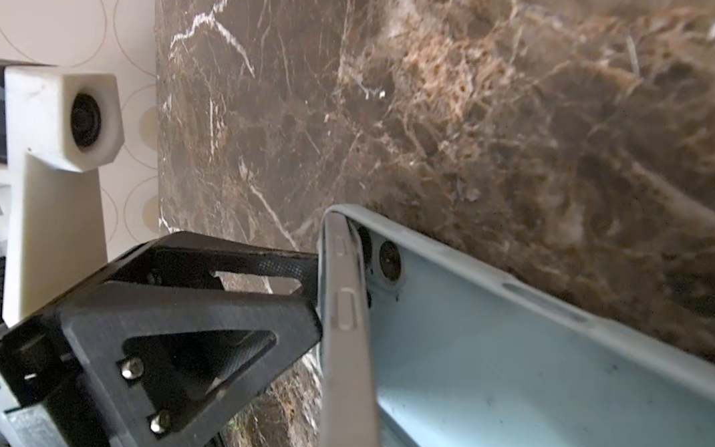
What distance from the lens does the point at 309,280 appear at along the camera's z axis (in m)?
0.188

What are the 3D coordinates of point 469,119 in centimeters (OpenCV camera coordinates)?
(3.1, -2.7, 12.7)

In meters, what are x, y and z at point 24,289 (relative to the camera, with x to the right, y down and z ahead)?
(-0.117, 0.022, 0.155)

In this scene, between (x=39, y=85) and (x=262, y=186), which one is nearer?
(x=39, y=85)

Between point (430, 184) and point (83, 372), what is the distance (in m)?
0.127

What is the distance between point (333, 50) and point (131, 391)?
0.459 feet

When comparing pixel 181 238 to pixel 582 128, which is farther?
pixel 181 238

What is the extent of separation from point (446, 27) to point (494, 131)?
0.112 ft

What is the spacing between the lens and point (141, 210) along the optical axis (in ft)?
2.005

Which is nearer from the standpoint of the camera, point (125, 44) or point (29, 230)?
point (29, 230)

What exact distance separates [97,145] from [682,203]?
178 millimetres

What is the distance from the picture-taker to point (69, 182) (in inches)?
6.65

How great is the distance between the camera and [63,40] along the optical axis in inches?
19.87

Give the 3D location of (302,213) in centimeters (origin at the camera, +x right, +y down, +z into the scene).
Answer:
(-2.7, -0.4, 21.8)

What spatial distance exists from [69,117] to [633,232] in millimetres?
166

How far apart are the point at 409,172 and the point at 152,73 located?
1.704ft

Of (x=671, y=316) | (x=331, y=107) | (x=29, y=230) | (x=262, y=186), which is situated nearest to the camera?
(x=671, y=316)

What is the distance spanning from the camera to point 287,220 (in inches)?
9.18

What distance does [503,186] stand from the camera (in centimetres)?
11.8

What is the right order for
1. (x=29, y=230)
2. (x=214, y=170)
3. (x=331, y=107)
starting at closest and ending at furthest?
(x=29, y=230)
(x=331, y=107)
(x=214, y=170)

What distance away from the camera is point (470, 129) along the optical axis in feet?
0.414

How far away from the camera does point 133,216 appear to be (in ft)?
1.997

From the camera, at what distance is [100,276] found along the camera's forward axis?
171 millimetres
